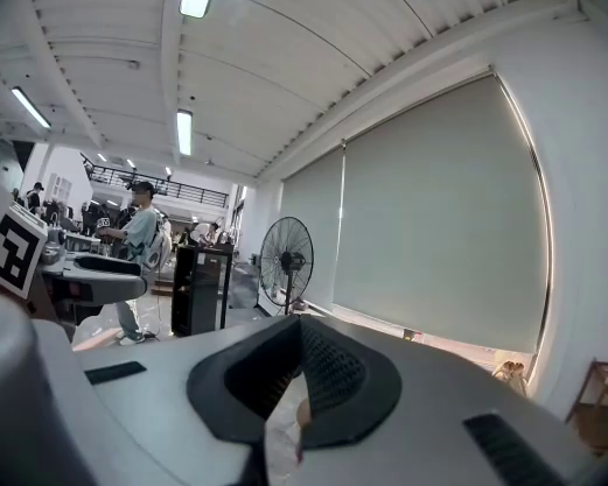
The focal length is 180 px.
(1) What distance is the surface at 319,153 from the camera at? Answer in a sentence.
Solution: The image puts the surface at 319,153 at a depth of 2.4 m.
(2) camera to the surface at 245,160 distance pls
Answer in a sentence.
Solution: By my estimate, the surface at 245,160 is 3.4 m from the camera.
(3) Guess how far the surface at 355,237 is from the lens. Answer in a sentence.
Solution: The scene depth at the surface at 355,237 is 1.8 m.
